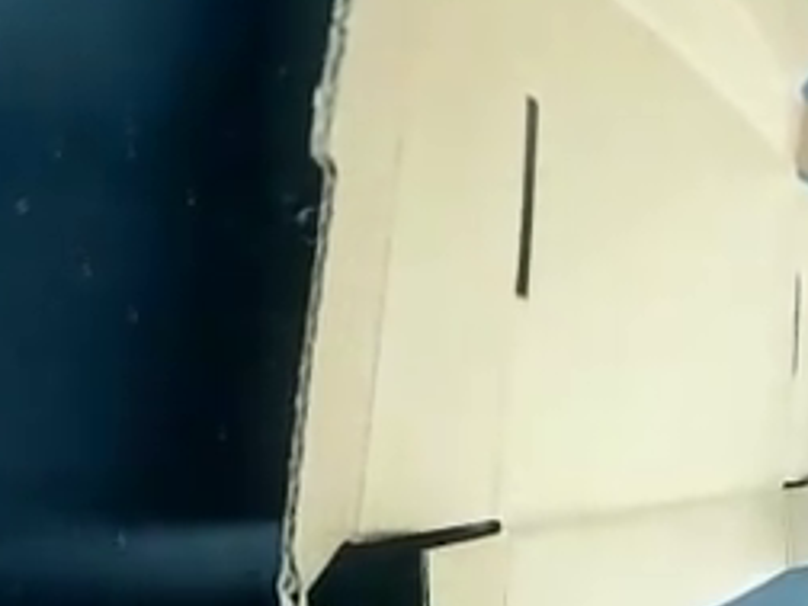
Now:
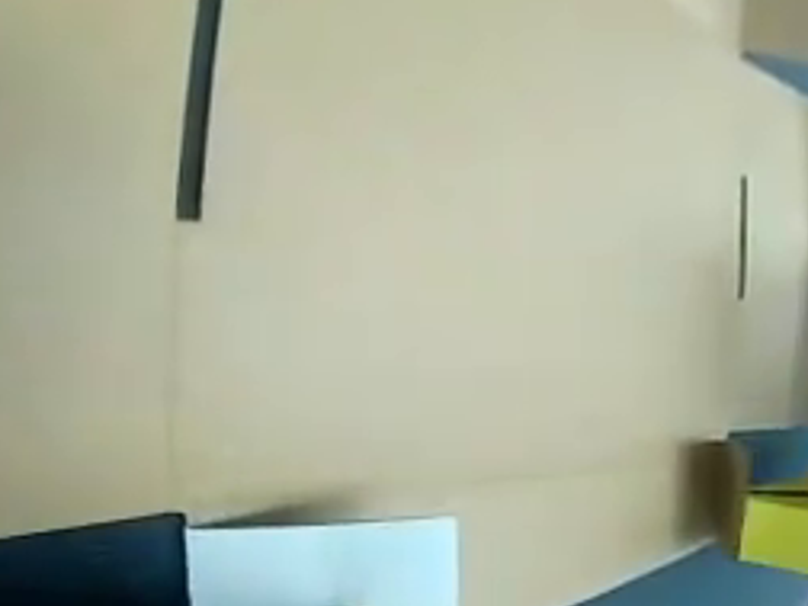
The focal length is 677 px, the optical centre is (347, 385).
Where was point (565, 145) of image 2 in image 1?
[702, 248]
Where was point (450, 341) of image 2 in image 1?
[635, 392]
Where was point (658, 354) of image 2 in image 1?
[740, 414]
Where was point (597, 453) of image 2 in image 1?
[702, 489]
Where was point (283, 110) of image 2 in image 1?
[564, 206]
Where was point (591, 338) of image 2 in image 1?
[706, 398]
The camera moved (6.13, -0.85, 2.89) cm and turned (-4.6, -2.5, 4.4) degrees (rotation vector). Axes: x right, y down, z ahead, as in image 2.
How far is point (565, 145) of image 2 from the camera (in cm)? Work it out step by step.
In image 1: (702, 248)
Lens distortion: too large to triangulate
Depth by eye ≈ 14.6 cm
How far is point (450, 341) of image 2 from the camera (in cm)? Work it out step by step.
In image 1: (635, 392)
Lens distortion: too large to triangulate
Depth by eye ≈ 13.2 cm
